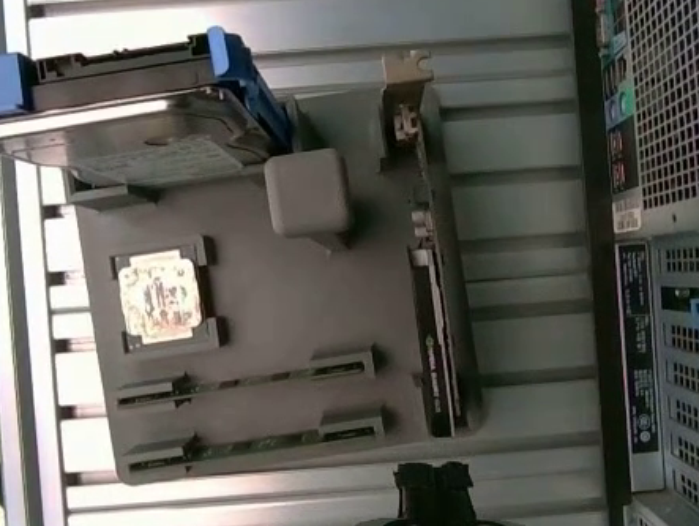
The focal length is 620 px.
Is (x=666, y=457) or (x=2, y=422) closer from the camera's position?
(x=666, y=457)

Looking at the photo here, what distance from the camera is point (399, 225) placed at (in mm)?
361

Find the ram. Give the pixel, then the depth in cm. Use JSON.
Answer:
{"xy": [248, 378], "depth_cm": 36.0}

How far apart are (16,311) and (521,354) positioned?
11.90 inches

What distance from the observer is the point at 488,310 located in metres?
0.364

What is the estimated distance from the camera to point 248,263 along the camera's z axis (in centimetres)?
36.5

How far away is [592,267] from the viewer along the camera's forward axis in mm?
346

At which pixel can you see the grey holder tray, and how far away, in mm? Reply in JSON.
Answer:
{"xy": [299, 311], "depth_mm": 363}

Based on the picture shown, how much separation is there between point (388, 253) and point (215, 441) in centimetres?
14.8

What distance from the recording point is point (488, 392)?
36.3cm

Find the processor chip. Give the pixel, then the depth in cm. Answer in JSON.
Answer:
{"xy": [160, 294], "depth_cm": 35.5}

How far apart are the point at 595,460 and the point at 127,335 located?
0.927ft

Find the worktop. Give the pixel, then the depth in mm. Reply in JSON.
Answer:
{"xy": [287, 13], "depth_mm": 375}

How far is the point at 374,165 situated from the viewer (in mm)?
363

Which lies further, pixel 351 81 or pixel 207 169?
pixel 351 81

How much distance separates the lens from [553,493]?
358 mm

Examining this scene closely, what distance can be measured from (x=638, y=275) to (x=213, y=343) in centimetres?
24.3

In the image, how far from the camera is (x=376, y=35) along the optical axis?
37.1cm

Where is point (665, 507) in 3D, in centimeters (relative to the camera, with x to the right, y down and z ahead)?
(17.0, 13.2, 31.8)

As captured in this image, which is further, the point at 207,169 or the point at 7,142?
the point at 207,169

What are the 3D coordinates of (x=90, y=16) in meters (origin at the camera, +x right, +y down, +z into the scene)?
(-0.154, -0.147, 0.383)
